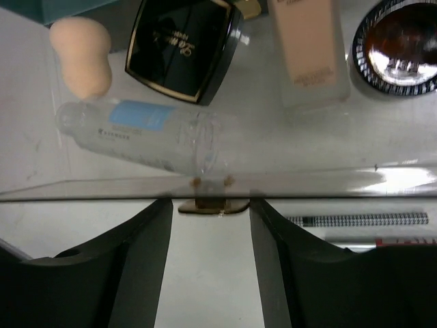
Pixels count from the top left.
Question: Out of the round silver jar at pixel (398, 44) and the beige sponge at pixel (80, 54), which one is the farther away? Answer in a sentence.
Answer: I think the beige sponge.

Question: Of the dark square compact at pixel (184, 44) and the beige tube at pixel (307, 48), which sits deeper in the scene? Answer in a sentence.
Answer: That's the dark square compact.

Question: What would you say the width of the beige sponge at pixel (80, 54) is? Answer in a sentence.
Answer: I'd estimate 3.5 centimeters.

